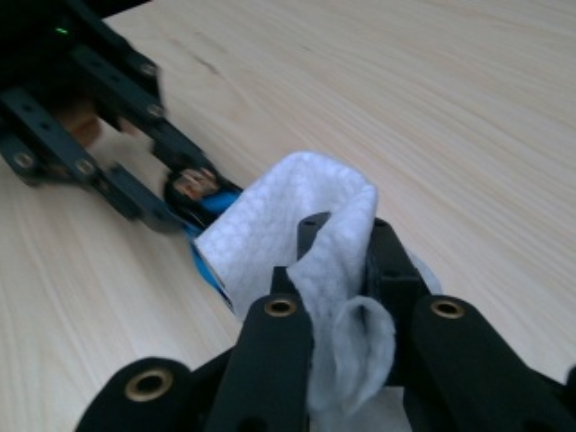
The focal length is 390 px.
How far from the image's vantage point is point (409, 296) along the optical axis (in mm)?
75

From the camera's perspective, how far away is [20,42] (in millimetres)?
174

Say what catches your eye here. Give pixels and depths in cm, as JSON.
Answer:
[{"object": "folded white textured wipe", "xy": [299, 224], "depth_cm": 9.7}]

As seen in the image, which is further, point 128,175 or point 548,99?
point 548,99

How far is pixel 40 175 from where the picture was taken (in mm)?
171

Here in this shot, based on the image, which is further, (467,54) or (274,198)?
(467,54)

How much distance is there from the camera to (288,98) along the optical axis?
0.311 metres

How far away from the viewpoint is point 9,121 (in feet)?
0.562

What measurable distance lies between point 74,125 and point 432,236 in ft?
0.675

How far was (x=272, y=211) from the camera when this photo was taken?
0.117 meters

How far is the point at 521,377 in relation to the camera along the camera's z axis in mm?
51

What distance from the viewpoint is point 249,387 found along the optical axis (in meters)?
0.052

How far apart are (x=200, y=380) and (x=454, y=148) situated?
24.1cm

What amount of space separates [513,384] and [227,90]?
0.316 metres

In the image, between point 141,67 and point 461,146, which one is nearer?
point 141,67

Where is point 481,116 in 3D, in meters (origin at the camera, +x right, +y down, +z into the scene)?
(0.138, -0.071, 0.272)

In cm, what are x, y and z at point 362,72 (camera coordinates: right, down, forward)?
(6.2, -11.9, 32.3)

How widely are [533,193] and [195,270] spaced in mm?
200
